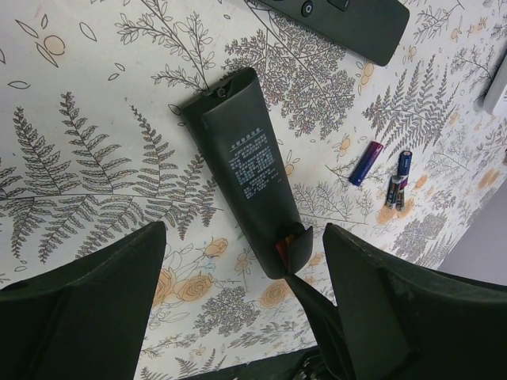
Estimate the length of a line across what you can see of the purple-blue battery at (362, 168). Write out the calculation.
Physical span ≈ 4.2 cm
Endpoints: (353, 184), (378, 143)
Span in pixels = √((378 − 353)² + (184 − 143)²) = 48 px
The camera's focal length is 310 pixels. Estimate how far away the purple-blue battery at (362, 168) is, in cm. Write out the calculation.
Depth = focal length × physical span ÷ span in pixels = 310 × 4.2 ÷ 48 = 27.1 cm
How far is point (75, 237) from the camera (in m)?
0.169
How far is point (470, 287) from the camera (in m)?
0.075
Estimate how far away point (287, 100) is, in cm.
20.3
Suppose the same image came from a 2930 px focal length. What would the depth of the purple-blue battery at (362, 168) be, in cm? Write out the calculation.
Depth = focal length × physical span ÷ span in pixels = 2930 × 4.2 ÷ 48 = 256.4 cm
